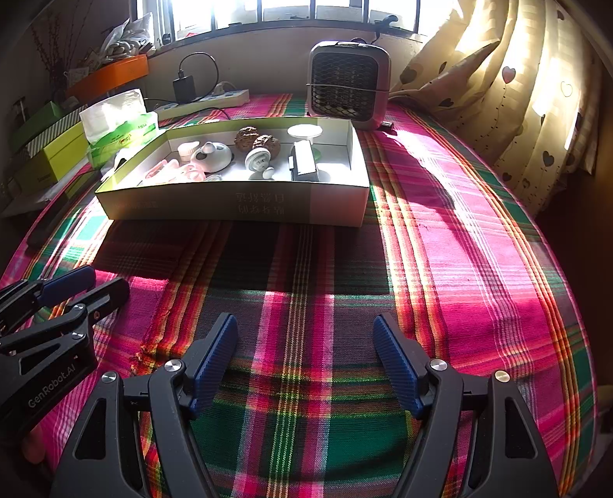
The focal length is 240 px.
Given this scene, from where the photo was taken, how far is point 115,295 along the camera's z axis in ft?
0.381

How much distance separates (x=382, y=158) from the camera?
9.99 inches

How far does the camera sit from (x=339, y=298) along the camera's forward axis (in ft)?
0.439

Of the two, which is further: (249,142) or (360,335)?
(249,142)

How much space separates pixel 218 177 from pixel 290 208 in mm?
103

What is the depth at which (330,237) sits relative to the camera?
16.6 centimetres

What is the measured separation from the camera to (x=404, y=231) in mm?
171

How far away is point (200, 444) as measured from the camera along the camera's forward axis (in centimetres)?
7.5

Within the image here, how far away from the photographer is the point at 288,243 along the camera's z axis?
162 mm

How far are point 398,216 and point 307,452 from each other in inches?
6.85

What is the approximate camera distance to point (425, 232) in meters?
0.171

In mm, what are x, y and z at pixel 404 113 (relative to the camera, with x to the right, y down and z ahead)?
(216, -301, 436)

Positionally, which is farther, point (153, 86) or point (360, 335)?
point (153, 86)

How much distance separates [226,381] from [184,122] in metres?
0.481

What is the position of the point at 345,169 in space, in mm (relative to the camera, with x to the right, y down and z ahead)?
(38, -78, 225)

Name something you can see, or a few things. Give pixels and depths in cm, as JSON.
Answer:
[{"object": "plaid cloth", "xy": [460, 244], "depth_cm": 16.3}]

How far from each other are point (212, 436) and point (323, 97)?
0.376 metres

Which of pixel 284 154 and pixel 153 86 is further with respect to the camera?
pixel 153 86
